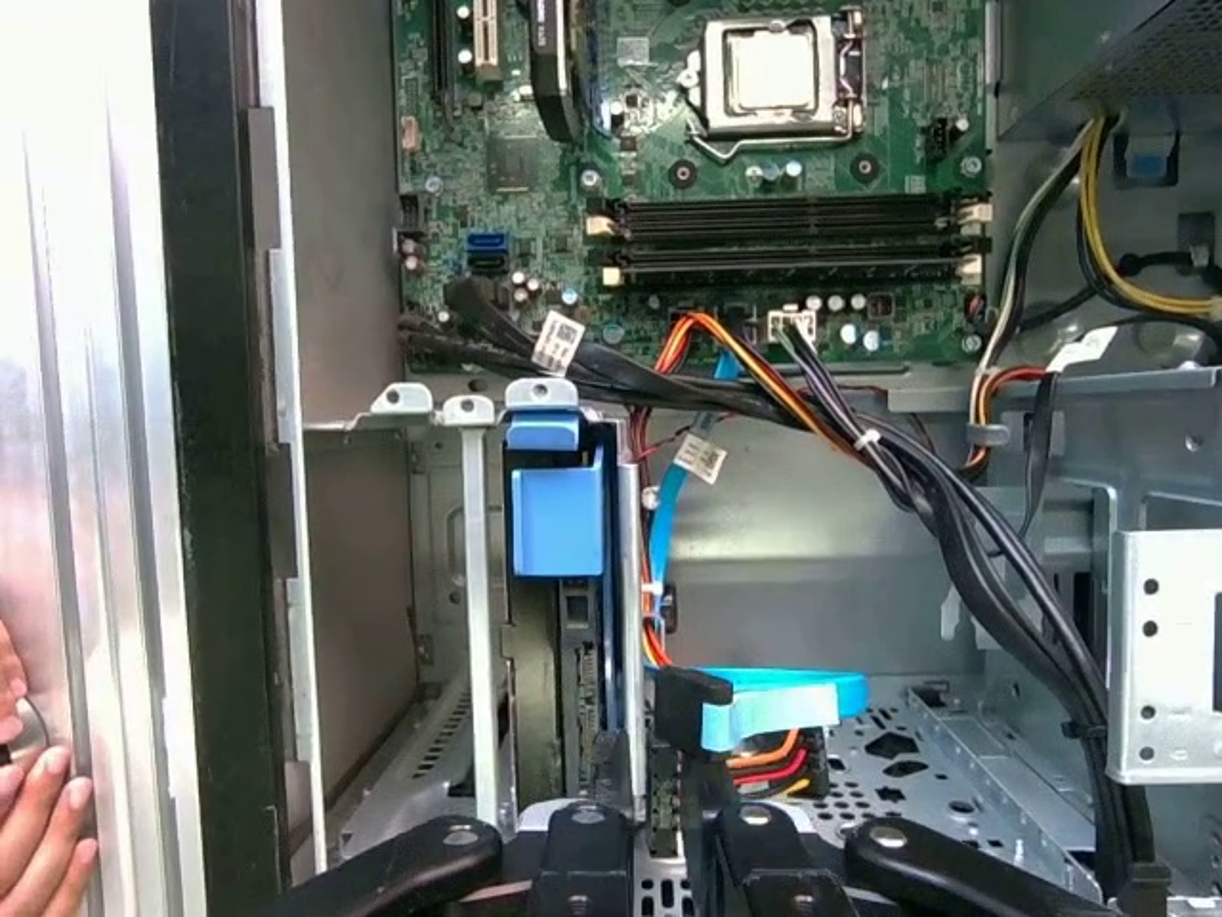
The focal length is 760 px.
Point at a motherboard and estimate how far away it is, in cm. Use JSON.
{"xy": [760, 163], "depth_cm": 31.2}
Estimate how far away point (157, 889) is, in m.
0.36
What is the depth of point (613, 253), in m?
0.30
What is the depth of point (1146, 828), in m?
0.20
